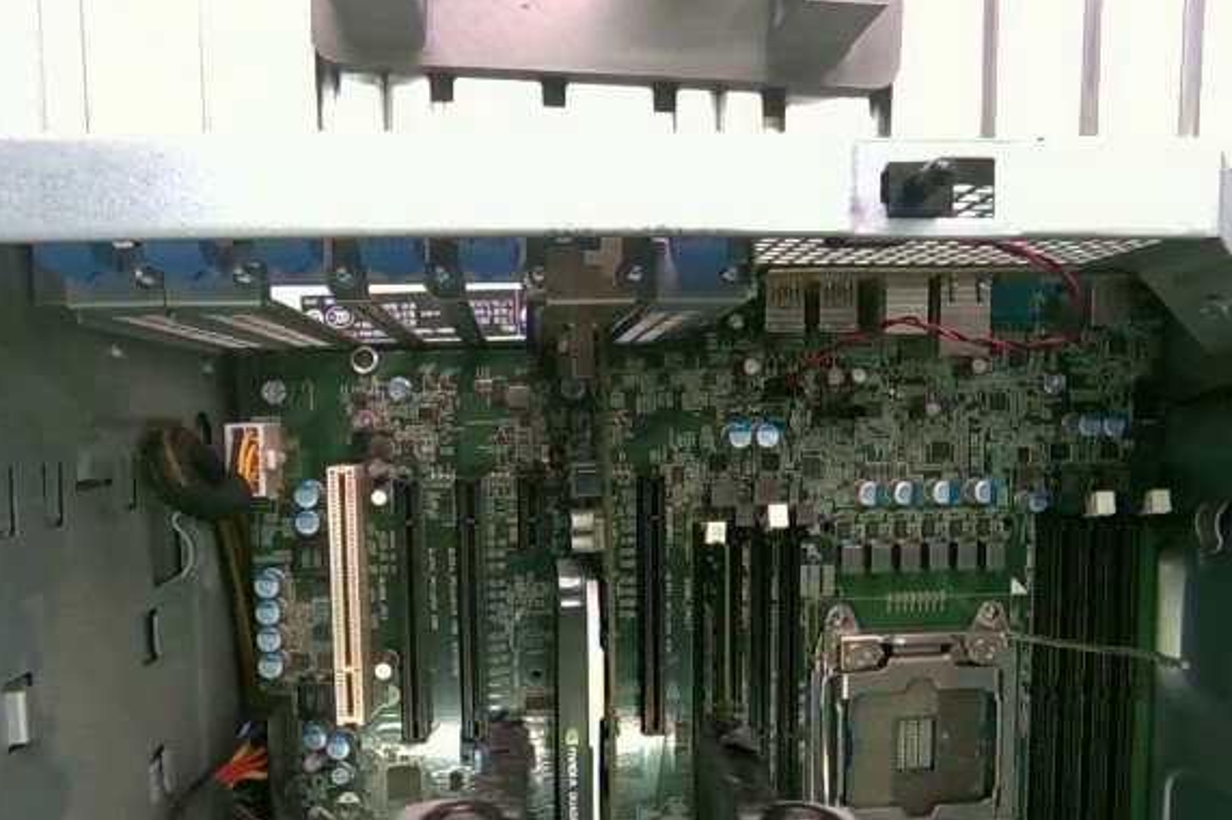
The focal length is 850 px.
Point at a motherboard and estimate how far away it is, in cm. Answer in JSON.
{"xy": [691, 538], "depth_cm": 29.4}
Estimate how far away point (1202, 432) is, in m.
0.285
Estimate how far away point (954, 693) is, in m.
0.302
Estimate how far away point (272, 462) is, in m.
0.267
